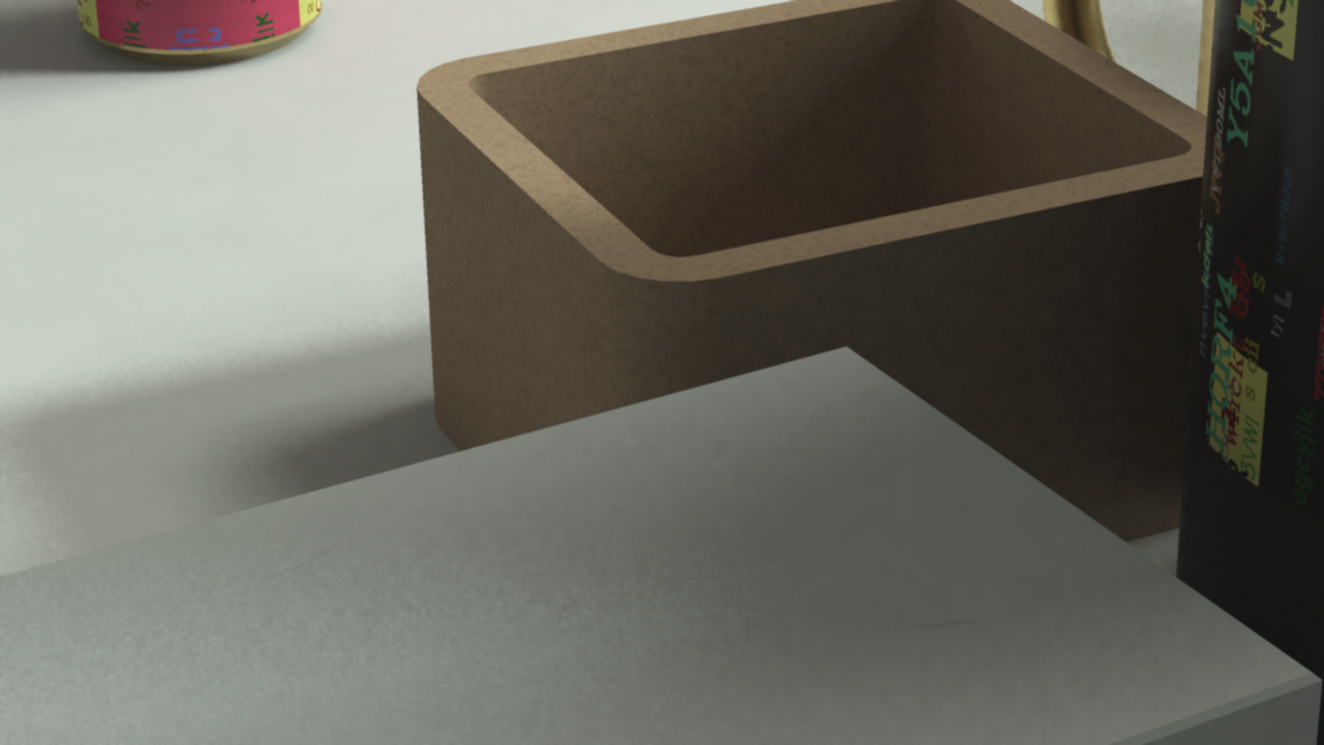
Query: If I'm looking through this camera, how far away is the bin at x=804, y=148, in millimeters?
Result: approximately 507 mm
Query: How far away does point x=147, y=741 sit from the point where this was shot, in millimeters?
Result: approximately 318 mm
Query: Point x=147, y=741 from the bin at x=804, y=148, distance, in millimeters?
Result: approximately 218 mm
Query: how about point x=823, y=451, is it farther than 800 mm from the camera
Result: no
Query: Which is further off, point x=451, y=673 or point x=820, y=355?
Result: point x=820, y=355
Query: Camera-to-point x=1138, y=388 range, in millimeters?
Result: approximately 446 mm
